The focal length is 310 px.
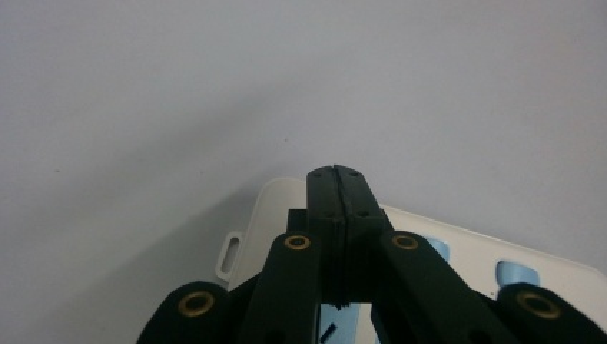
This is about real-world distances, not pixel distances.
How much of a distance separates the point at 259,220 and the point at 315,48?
0.129 m

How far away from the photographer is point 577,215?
0.618 ft

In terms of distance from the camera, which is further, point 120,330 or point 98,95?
point 98,95

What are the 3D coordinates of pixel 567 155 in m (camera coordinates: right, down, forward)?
(0.175, -0.011, 0.204)

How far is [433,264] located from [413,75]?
0.173 meters

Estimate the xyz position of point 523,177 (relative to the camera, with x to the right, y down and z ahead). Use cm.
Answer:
(13.7, 0.3, 19.3)

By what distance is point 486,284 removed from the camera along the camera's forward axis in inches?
5.28

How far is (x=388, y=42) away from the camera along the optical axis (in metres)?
0.216

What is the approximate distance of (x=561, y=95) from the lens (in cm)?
22.4

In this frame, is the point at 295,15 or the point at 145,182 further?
the point at 295,15

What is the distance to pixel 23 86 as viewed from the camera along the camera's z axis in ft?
0.536

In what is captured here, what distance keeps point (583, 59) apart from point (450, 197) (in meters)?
0.180

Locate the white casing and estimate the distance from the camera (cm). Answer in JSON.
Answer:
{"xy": [458, 248], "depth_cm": 13.9}

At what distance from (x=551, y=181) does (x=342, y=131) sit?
5.41 inches

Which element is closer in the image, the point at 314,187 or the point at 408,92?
the point at 314,187

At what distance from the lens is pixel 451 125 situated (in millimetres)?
198

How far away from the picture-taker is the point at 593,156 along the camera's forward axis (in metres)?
0.207

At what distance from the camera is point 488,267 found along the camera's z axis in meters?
0.138
